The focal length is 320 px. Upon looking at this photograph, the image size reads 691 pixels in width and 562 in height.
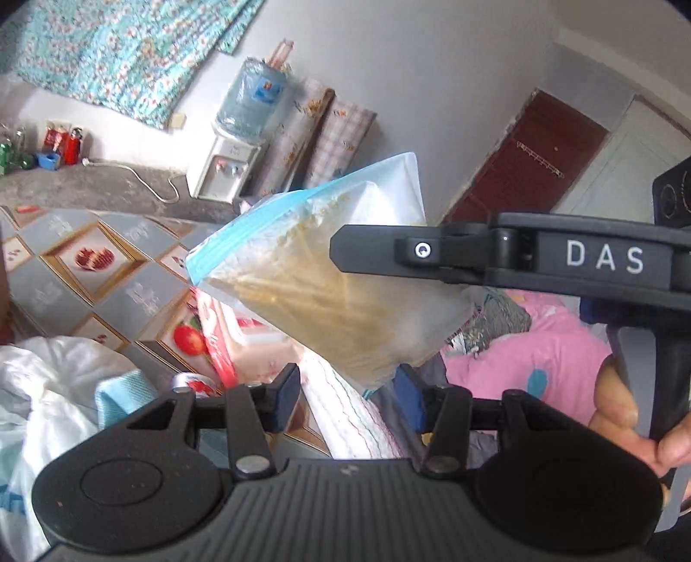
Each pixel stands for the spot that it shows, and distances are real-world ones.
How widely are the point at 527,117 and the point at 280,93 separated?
219.1 centimetres

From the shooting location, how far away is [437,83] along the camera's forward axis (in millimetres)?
1819

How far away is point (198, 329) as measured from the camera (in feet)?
1.256

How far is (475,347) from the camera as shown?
623 millimetres

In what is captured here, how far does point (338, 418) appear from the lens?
0.353 m

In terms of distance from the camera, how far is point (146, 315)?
0.348 metres

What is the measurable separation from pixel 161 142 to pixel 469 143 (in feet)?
7.515

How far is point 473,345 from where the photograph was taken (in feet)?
2.059

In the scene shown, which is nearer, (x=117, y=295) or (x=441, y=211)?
(x=117, y=295)

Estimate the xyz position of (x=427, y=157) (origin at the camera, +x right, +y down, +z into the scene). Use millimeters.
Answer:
(618, -1067, 2301)

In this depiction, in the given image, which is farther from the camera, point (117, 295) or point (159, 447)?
point (117, 295)

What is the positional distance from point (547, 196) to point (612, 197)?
56.6cm

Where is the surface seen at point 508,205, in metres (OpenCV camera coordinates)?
(1.358, -0.753, 2.427)

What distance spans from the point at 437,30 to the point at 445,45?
134 mm

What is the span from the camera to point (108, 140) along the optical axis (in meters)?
1.183

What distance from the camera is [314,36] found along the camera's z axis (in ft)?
4.267

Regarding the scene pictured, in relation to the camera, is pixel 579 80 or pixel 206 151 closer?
pixel 206 151
